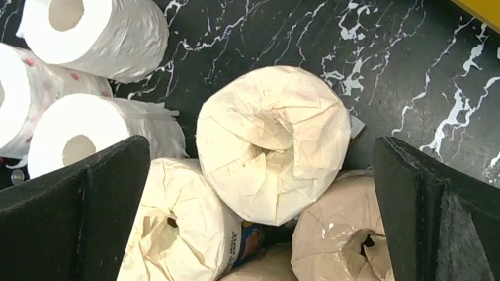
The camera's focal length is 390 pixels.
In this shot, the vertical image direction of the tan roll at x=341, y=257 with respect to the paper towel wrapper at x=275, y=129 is down.
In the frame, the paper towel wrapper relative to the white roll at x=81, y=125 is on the right.
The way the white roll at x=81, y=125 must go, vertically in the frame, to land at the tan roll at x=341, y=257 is down.
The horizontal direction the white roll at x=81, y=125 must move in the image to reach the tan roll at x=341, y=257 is right.
